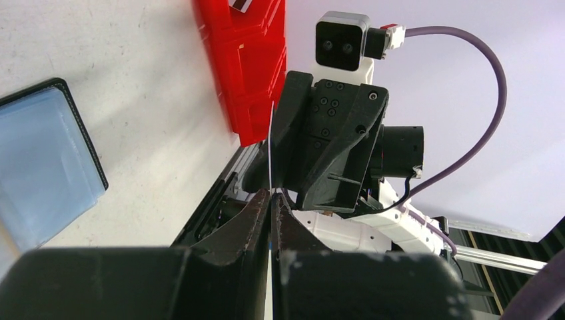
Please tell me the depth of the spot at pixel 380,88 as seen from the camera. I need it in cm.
22.4

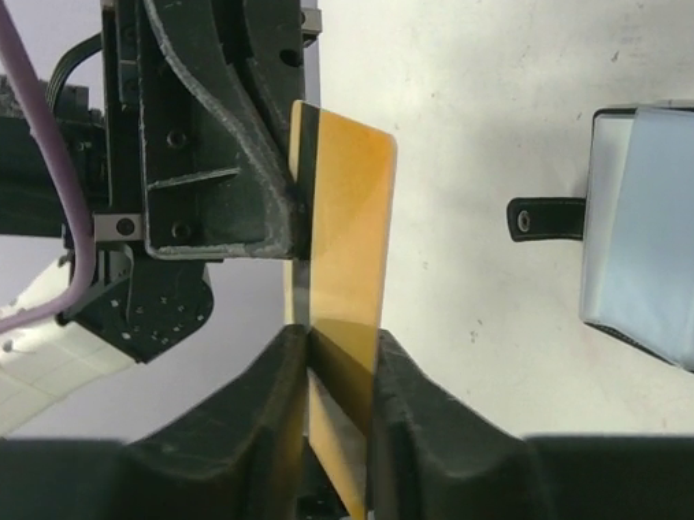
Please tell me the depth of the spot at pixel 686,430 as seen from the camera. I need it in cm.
24.7

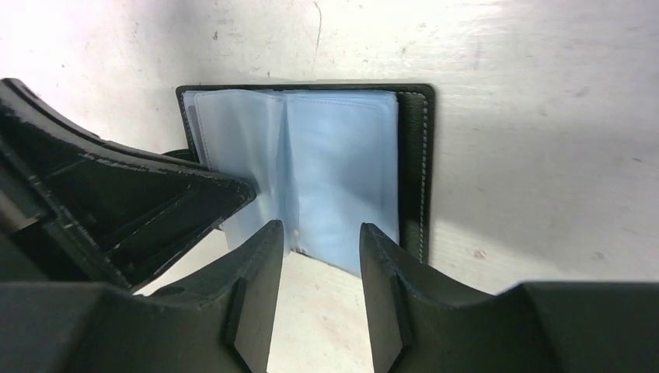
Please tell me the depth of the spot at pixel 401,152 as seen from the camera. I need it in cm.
15.1

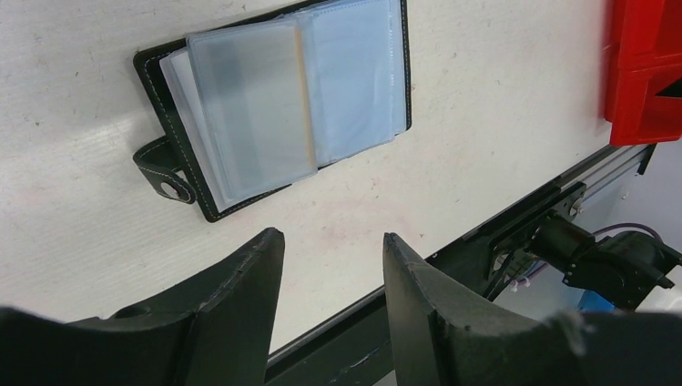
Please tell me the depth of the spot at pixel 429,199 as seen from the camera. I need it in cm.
36.3

